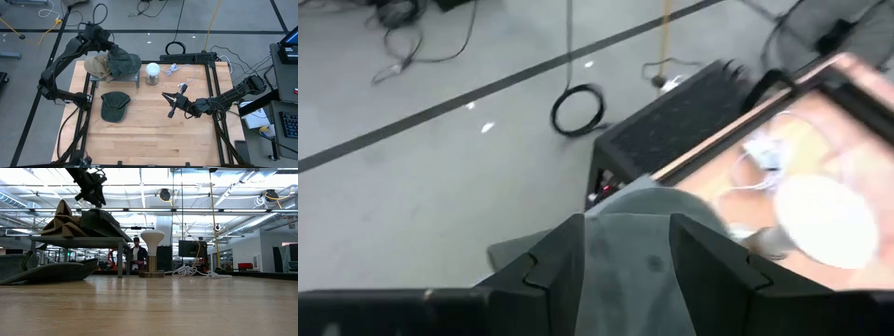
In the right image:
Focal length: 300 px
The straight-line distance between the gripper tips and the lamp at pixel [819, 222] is 26 cm.
